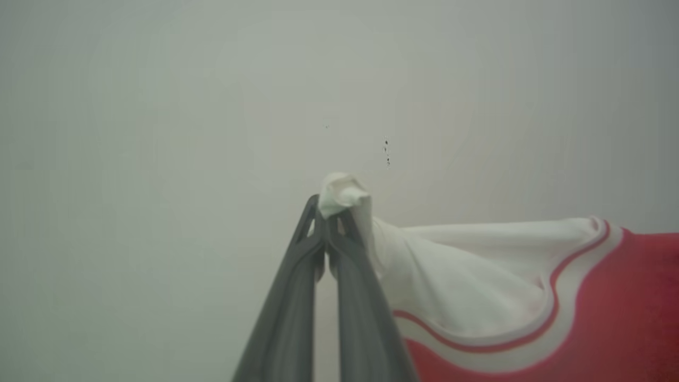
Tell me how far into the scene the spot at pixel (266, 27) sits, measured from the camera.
approx. 42.2cm

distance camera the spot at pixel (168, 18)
approx. 40.1cm

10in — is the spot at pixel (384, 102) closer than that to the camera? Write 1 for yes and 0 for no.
0

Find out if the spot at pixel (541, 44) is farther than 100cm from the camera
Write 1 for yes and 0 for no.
0

